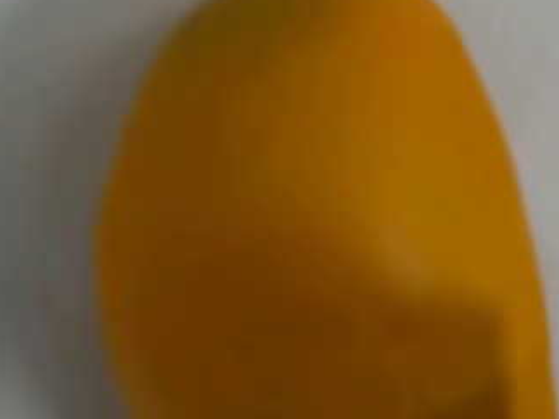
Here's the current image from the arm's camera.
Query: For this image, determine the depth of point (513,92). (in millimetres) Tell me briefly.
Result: From the viewpoint of this photo, point (513,92) is 168 mm away.
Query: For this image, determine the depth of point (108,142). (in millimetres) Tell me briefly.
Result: From the viewpoint of this photo, point (108,142) is 170 mm away.
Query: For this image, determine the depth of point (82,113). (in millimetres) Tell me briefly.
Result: From the viewpoint of this photo, point (82,113) is 169 mm away.
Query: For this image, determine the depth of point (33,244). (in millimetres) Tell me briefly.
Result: From the viewpoint of this photo, point (33,244) is 173 mm away.
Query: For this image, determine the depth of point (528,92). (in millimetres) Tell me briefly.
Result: From the viewpoint of this photo, point (528,92) is 168 mm away.
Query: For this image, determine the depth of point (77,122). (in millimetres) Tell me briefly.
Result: From the viewpoint of this photo, point (77,122) is 169 mm away.
